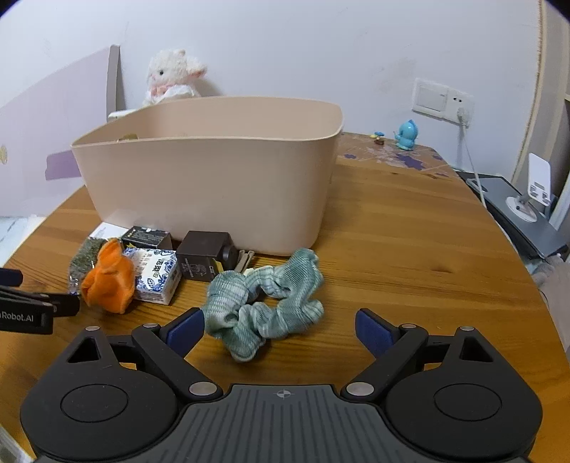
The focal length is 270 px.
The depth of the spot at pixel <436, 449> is 3.4 centimeters.
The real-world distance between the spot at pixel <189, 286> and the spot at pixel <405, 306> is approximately 19.1 centimeters.
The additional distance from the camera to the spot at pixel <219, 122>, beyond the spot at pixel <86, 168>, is 14.1 centimeters.
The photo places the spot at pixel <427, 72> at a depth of 46.7 centimeters.
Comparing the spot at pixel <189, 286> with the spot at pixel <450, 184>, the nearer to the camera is the spot at pixel <189, 286>.
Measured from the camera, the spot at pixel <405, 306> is 21.1 centimeters away.
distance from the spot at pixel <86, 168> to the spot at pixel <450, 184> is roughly 55.8 centimeters
